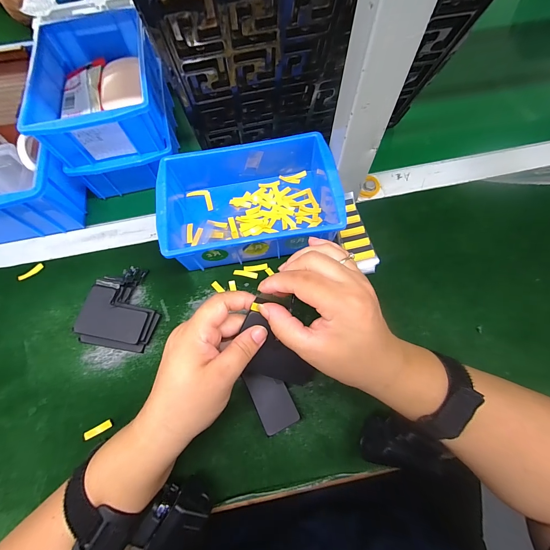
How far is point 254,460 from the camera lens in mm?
261

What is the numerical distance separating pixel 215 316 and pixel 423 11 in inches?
9.96

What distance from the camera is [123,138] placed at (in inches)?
12.10

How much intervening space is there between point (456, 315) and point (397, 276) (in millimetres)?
73

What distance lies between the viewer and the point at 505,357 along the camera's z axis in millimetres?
287

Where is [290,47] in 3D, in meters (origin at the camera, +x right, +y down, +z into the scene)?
(0.014, -0.205, 0.245)

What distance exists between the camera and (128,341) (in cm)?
29.0

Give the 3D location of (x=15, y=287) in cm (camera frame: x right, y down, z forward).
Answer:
(-32.2, 1.6, 33.9)

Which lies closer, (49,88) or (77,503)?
(77,503)

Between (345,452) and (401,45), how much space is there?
34.2 centimetres

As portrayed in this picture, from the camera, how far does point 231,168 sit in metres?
0.35

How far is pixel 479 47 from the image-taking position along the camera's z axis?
0.93m

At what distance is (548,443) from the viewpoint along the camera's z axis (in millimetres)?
192

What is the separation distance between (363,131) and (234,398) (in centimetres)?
29.4

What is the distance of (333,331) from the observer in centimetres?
18.7

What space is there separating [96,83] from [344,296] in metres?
0.40

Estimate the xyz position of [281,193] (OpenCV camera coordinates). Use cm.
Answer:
(0.8, -10.9, 36.1)

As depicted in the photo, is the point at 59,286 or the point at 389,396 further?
the point at 59,286

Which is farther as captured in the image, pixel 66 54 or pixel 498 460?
pixel 66 54

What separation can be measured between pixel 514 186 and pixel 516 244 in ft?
0.30

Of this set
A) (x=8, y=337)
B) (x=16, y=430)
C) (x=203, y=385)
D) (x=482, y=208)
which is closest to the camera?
(x=203, y=385)

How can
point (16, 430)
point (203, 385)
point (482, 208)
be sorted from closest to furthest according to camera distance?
point (203, 385), point (16, 430), point (482, 208)

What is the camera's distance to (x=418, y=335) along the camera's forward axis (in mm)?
299
